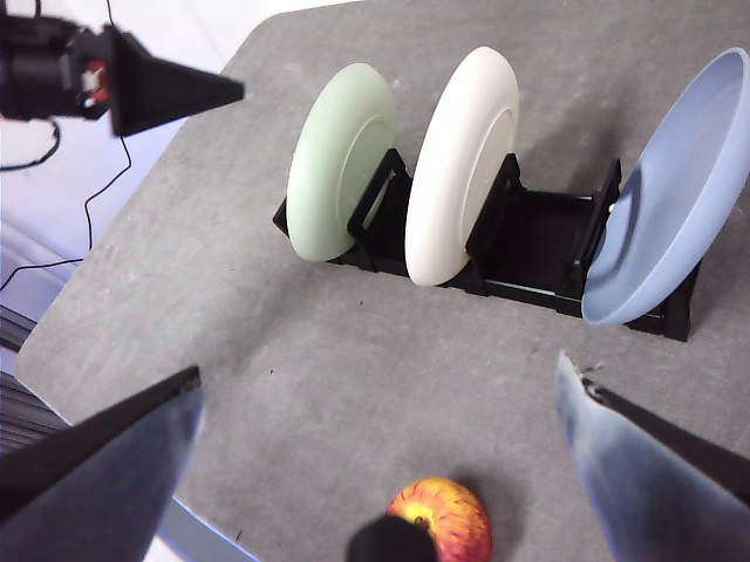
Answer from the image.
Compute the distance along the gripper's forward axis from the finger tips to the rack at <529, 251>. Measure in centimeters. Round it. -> Roughly 36 cm.
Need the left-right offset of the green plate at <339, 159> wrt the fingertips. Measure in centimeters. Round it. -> 4 cm to the left.
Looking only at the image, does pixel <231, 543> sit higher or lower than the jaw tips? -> Lower.
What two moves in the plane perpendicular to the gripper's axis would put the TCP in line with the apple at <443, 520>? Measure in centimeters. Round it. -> 4 cm to the right and 20 cm down.
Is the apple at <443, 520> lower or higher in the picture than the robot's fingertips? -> Lower.
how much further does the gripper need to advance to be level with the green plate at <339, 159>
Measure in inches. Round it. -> Roughly 14 in.
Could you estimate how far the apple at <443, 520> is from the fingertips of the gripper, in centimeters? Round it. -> Roughly 26 cm.
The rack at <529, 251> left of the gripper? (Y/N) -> N.
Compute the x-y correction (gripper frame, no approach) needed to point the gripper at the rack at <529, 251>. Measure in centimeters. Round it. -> 14 cm to the right and 8 cm down.
